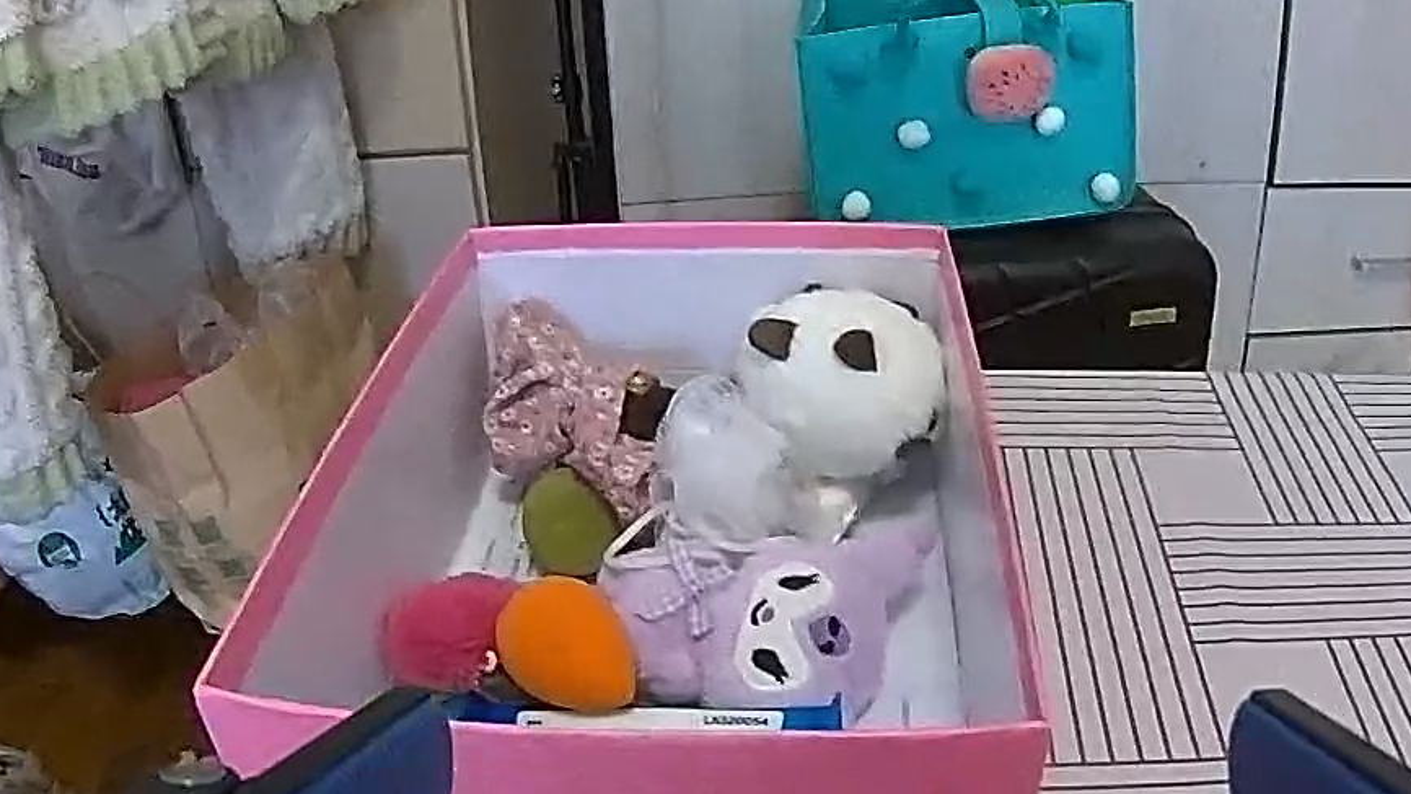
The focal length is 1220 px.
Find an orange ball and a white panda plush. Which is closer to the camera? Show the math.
Orange ball: at (562, 644), depth ≈ 37.2 cm
White panda plush: at (843, 372), depth ≈ 45.6 cm
Depths: 37.2 < 45.6
Answer: orange ball
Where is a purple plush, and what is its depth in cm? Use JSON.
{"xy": [789, 621], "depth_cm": 39.5}
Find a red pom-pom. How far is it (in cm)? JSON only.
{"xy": [435, 636], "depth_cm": 38.7}
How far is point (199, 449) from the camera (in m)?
1.039
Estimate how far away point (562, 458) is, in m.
0.476
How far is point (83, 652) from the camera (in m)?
1.348
